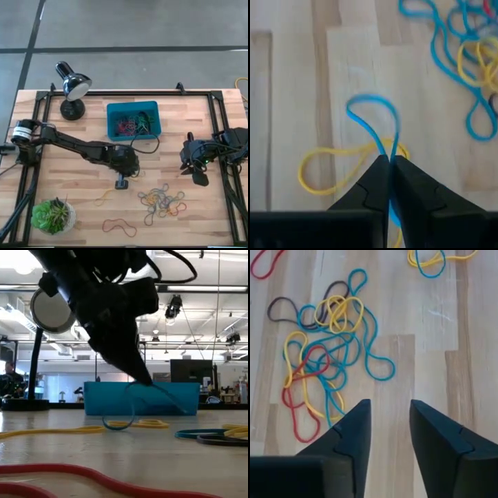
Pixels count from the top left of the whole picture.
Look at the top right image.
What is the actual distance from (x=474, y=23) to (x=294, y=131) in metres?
0.180

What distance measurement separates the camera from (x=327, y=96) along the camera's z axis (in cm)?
17.0

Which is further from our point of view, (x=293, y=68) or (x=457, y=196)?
(x=293, y=68)

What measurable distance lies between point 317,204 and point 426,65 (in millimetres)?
135

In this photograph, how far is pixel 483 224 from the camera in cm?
3.6

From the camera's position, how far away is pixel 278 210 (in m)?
0.145

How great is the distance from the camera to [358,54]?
0.597 ft

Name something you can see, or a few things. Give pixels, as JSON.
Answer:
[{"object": "blue rubber band", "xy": [374, 120]}]

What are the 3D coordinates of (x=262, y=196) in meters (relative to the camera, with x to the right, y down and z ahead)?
(-0.075, 0.049, 0.146)

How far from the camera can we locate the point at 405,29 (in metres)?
0.192

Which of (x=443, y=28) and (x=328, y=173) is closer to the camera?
(x=328, y=173)

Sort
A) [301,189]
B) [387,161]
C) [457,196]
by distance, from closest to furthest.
1. [457,196]
2. [387,161]
3. [301,189]

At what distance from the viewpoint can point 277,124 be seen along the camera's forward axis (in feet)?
0.527

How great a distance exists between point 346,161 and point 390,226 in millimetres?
53

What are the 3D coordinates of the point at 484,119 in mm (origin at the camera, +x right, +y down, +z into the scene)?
(86, -3, 175)

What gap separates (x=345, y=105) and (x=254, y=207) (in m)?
0.093

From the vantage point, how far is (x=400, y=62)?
18.3 centimetres

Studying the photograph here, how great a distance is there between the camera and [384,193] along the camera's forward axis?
0.068 metres
